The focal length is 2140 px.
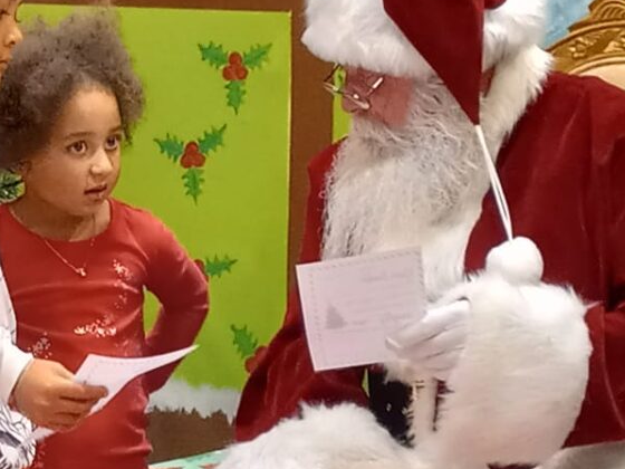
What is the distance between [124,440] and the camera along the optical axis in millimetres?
2978

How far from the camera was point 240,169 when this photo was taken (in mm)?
3810

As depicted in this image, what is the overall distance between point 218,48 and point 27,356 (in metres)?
1.51

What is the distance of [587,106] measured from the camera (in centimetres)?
271

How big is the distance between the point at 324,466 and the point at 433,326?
0.29 metres

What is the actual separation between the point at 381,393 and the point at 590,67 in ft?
1.85

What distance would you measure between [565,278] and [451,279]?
0.46ft

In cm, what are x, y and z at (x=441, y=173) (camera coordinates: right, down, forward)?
(16, -8, 269)

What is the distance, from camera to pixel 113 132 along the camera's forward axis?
2.89m

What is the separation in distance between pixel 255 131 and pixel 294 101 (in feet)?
0.32

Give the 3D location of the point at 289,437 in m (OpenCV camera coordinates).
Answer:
(-0.03, 0.26, 2.76)

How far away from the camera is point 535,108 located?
273 cm

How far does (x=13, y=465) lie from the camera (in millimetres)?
2551

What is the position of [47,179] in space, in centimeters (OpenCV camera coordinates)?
(-36, -7, 286)

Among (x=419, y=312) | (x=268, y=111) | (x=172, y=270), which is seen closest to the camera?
(x=419, y=312)

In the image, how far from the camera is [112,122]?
2.87 m

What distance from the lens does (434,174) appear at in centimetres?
269

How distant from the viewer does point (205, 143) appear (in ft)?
12.6

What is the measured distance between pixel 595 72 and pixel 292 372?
1.96 ft

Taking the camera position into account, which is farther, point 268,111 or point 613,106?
point 268,111

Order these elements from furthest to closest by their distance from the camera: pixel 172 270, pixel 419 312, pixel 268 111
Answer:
pixel 268 111, pixel 172 270, pixel 419 312

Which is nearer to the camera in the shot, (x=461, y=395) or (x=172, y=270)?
(x=461, y=395)
